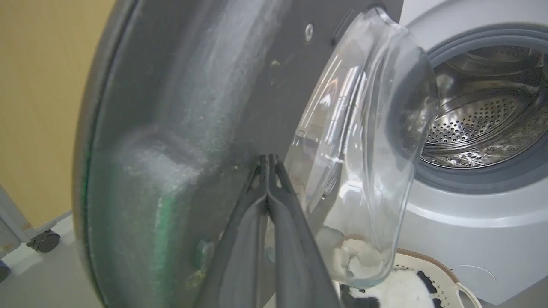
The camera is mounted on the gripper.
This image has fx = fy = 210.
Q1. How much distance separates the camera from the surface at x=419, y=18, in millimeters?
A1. ~349 mm

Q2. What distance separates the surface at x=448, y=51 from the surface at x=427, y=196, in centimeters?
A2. ~32.4 cm

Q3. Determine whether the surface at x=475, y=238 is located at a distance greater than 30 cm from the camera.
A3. yep

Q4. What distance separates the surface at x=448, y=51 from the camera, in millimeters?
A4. ~358 mm

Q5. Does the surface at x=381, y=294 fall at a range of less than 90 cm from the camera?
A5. yep

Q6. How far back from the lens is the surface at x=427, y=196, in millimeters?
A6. ~493 mm

